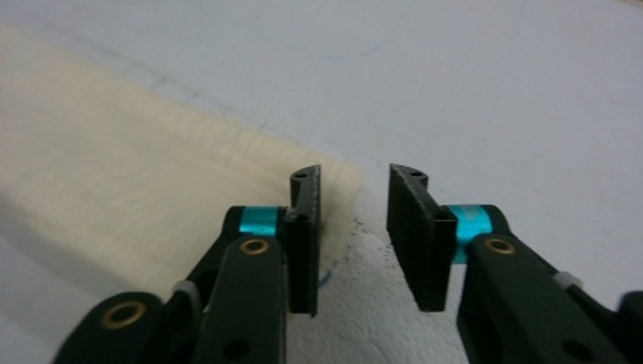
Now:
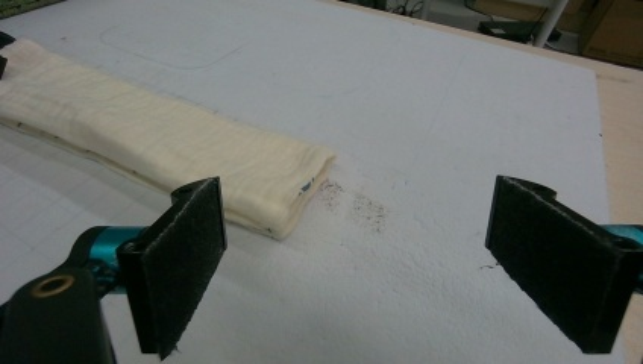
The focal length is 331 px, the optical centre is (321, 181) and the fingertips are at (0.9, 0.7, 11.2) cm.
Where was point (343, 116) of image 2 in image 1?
[363, 93]
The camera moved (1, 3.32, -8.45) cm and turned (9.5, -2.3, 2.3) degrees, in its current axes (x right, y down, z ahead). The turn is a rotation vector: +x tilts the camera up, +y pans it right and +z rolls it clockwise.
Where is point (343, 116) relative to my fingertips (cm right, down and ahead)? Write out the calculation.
In image 1: (363, 93)
Lens distortion: small
Without the rotation = (363, 93) rotated by (-9.5, 2.3, -2.3) degrees = (373, 148)
Parallax in y = 148 - 116 = 32 px
Pixels from centre = 148 - 181 = -33 px
Depth = (focal length * move down - pixels from centre * move ahead) / parallax = (331 * 3.32 - (-33) * (-8.45)) / 32 = (1098.92 - 278.85) / 32 = 820.07 / 32 = 25.6 cm
Right of the camera = (x - centre x) * depth / focal length = (343 - 321) * 25.6 / 331 = 1.7 cm
Down from the camera = (y - centre y) * depth / focal length = (116 - 181) * 25.6 / 331 = -5.0 cm
Offset = (right, down, depth) - fingertips = (1.7, -5.0, 25.6) - (0.9, 0.7, 11.2) = (0.8, -5.7, 14.4) cm
If I closed now, would that point be between the fingertips? no
